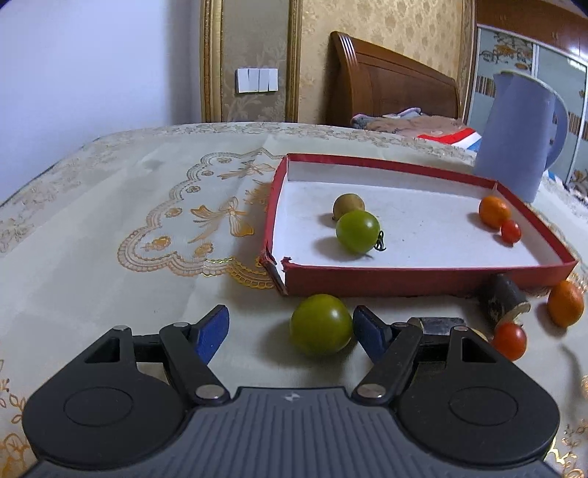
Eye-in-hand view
estimated width of the loose green tomato located at 321,324: 3.3 centimetres
direct distance the red tray located at 423,281–the red cherry tomato located at 511,231: 17.7 centimetres
